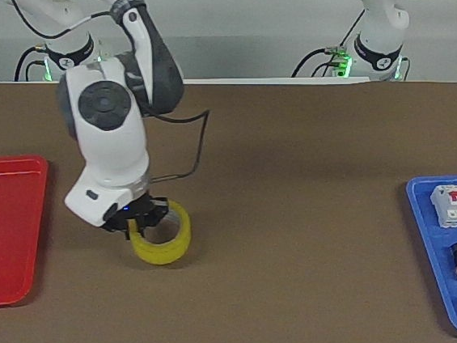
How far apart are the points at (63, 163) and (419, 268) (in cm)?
77.1
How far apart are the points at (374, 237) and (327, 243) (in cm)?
9.6
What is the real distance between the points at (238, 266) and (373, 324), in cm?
26.6
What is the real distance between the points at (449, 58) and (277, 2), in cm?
78.5
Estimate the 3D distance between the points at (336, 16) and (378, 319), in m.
1.287
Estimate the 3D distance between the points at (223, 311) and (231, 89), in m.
0.576
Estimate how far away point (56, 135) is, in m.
1.136
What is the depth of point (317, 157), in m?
1.116
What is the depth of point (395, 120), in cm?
117.3
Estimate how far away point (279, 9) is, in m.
1.820
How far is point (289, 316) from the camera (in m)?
0.897
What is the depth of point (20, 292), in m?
0.891
